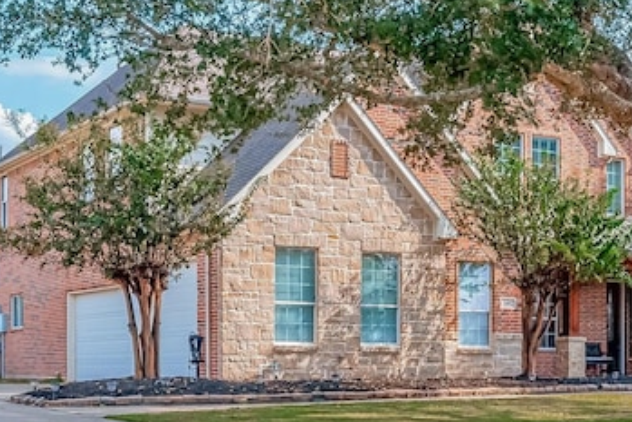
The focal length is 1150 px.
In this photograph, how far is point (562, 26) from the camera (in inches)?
395

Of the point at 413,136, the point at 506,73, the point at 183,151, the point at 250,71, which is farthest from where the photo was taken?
the point at 183,151

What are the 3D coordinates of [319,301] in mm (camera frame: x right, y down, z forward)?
(72, 1727, 21913)

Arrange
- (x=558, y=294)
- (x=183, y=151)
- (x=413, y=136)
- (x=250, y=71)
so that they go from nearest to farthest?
1. (x=250, y=71)
2. (x=413, y=136)
3. (x=183, y=151)
4. (x=558, y=294)

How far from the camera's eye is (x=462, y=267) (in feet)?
79.3

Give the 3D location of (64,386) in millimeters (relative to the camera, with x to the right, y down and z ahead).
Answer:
(-4106, 2876, 19069)

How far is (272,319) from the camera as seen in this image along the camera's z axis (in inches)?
843

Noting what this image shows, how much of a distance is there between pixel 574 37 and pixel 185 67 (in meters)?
4.51

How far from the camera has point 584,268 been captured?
2139cm

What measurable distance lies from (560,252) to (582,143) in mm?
6664

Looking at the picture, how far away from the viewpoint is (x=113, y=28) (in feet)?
39.4

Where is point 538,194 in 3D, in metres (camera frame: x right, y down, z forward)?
(4.16, -0.31, 21.22)

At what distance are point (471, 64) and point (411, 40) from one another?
1.87ft

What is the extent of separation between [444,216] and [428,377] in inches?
129

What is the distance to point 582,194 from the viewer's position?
21520mm

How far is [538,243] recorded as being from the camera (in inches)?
828

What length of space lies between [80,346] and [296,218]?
7.49 meters

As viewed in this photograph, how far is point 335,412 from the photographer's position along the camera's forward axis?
51.3 feet

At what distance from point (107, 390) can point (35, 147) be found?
599 centimetres

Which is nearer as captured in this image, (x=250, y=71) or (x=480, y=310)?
(x=250, y=71)

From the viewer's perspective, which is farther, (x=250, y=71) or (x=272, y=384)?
(x=272, y=384)

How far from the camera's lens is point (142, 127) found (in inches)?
788
